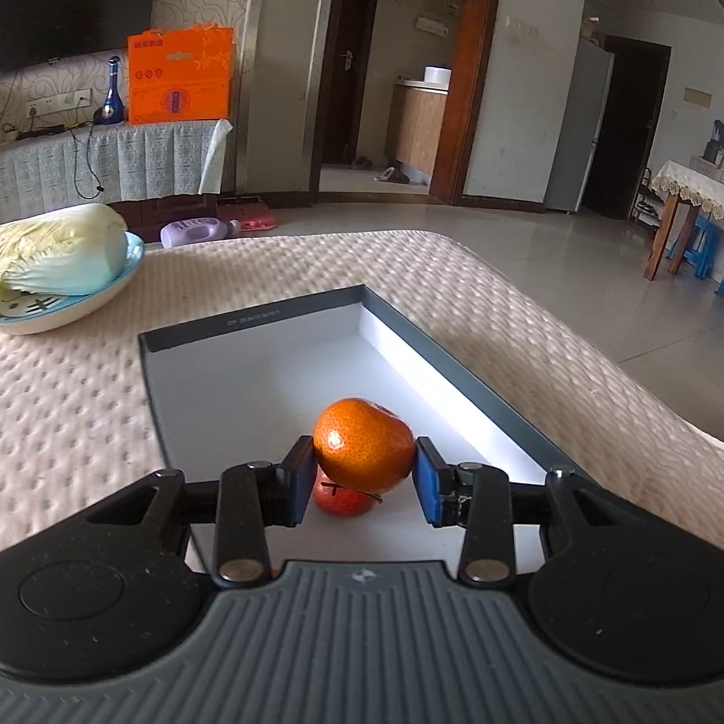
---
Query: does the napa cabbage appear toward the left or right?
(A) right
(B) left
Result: (B) left
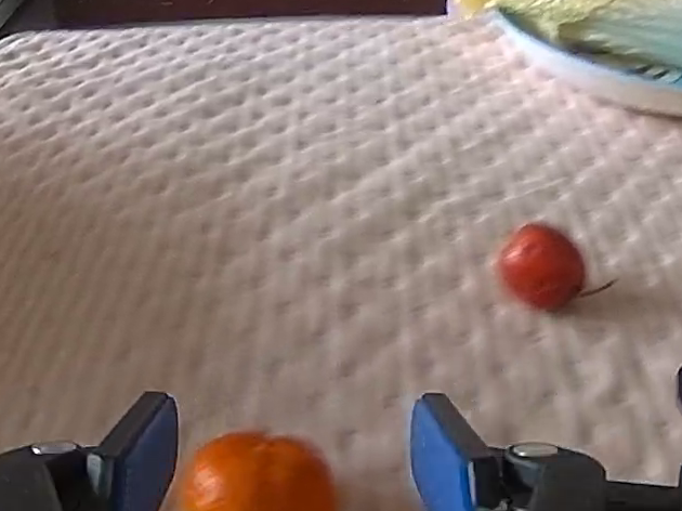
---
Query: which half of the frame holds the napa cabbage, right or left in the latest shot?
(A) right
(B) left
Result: (A) right
